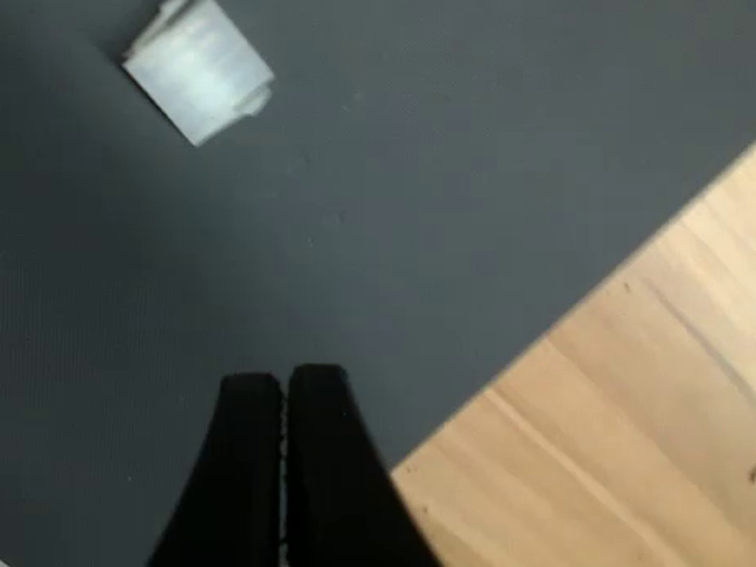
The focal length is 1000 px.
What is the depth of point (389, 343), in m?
0.259
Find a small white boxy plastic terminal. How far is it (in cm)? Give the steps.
Pixel: (191, 60)
Opposite edges: (155, 18), (241, 116)
Span in the image = √((241 - 155)² + (116 - 18)²) = 130 px
Actual span ≈ 3.0 cm
Distance from the camera = focal length × actual span / span in the image = 1000 × 3.0 / 130 = 23.1 cm
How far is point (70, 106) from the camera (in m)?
0.230
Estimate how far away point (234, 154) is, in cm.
23.8
